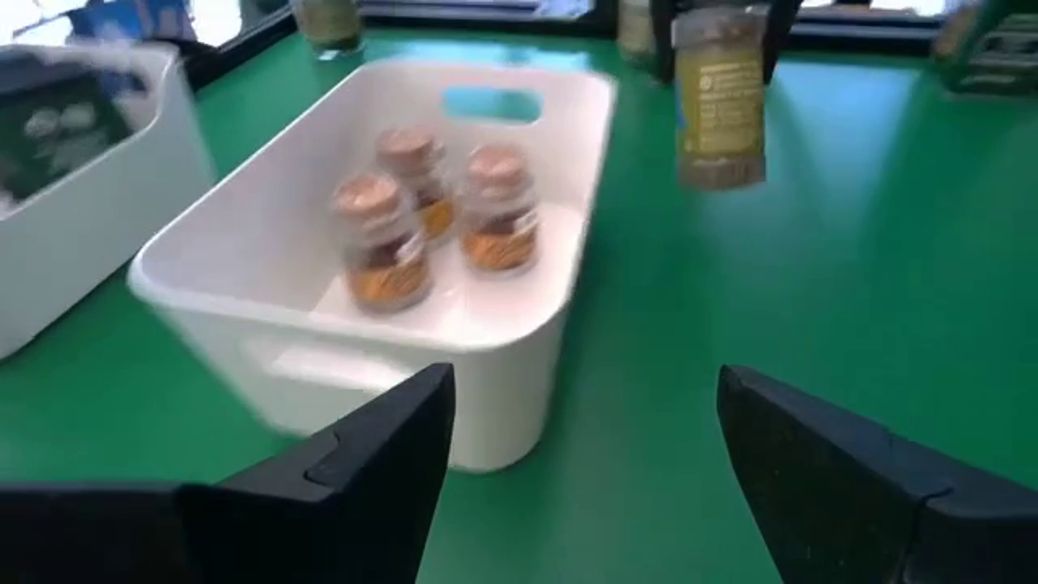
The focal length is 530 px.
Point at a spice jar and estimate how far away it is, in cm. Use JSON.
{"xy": [386, 258], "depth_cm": 23.3}
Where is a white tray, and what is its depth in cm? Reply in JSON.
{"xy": [235, 270], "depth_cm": 20.7}
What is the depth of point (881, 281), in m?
0.271
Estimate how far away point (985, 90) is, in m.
0.423
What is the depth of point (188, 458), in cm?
20.7
